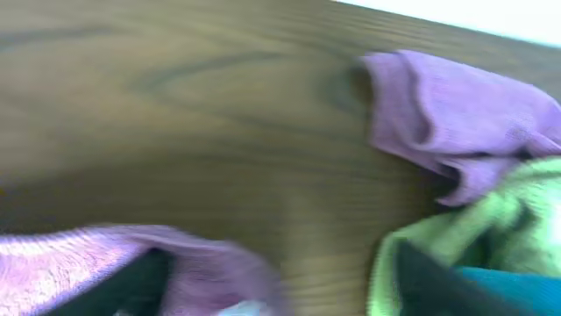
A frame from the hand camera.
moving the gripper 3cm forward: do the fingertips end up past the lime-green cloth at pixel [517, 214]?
no
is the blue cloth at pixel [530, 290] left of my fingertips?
no
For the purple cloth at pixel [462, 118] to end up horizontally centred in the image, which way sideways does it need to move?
left
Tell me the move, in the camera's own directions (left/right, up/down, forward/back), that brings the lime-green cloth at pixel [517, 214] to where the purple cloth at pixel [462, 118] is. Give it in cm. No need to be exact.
2cm to the left, 6cm up, 3cm forward
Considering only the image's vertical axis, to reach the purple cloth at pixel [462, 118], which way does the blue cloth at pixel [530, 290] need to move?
up
